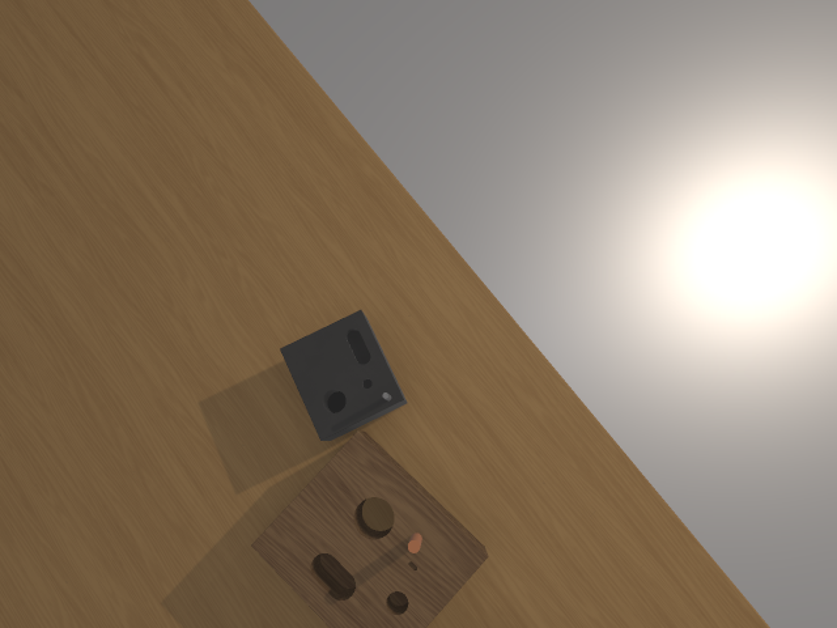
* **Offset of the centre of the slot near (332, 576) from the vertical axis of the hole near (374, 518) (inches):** 2.6
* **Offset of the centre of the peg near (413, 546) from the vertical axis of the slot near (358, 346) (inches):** 7.5
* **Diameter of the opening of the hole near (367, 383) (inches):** 0.4
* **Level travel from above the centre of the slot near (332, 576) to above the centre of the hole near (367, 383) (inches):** 7.2
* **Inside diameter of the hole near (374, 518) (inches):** 1.5
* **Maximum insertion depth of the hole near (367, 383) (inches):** 0.2
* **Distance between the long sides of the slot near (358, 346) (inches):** 0.6
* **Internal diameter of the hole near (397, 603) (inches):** 0.8
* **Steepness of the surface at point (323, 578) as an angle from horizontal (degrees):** 89
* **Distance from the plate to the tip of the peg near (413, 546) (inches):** 1.9
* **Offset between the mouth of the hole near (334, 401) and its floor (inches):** 1.1
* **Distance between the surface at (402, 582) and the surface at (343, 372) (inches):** 8.1
